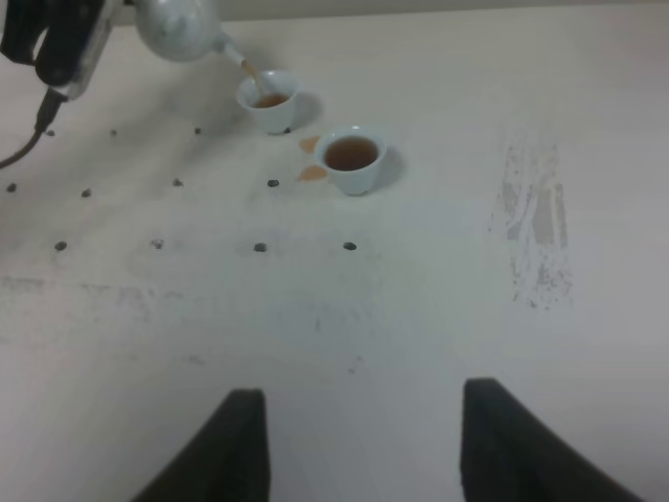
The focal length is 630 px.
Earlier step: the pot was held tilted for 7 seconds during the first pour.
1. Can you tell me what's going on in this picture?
A white pot held by a dark gripper is pouring brown liquid into one of two small white cups on a pale, scuffed surface with rows of dark holes.
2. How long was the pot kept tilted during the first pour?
It was kept tilted for 7 seconds.
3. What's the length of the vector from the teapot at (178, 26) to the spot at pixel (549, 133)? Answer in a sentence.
As the crow flies, the teapot at (178, 26) to the spot at pixel (549, 133) is 31.7 cm.
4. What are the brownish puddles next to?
The small white cups
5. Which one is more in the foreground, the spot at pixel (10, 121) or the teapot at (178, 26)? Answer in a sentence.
Weighing the spot at pixel (10, 121) against the teapot at (178, 26) for camera distance, the nearer is the teapot at (178, 26).
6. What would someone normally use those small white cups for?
Drinking tea or similar drinks
